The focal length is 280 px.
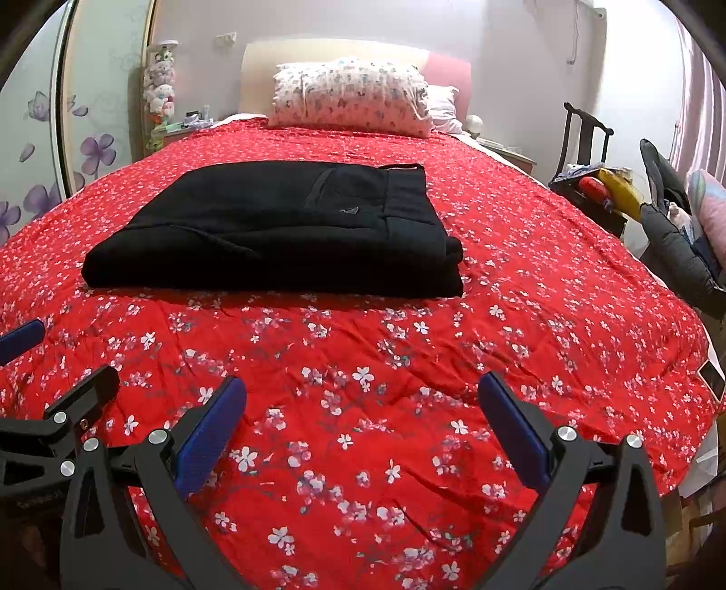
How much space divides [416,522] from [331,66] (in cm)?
137.1

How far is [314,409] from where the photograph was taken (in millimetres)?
120

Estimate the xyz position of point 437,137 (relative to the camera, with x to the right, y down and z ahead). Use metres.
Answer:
(0.341, -0.750, 1.127)

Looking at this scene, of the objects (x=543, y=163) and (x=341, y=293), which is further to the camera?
(x=543, y=163)

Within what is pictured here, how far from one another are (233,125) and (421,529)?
59.11 inches

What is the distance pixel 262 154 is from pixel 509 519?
74.5 cm

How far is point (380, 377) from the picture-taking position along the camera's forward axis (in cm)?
13.6

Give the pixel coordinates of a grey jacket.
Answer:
(681, 245)

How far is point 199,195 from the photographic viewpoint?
0.252 meters

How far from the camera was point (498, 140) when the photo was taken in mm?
1558

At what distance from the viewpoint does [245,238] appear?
16.1 centimetres

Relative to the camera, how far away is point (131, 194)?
36.1 centimetres

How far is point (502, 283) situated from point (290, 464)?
20.0 centimetres

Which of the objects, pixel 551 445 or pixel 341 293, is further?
pixel 341 293

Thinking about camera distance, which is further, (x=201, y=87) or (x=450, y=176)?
(x=201, y=87)

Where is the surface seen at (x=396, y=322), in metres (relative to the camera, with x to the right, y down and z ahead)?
(0.019, 0.014, 0.163)

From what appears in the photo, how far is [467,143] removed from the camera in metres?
1.211

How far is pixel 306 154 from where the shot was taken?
23.43 inches
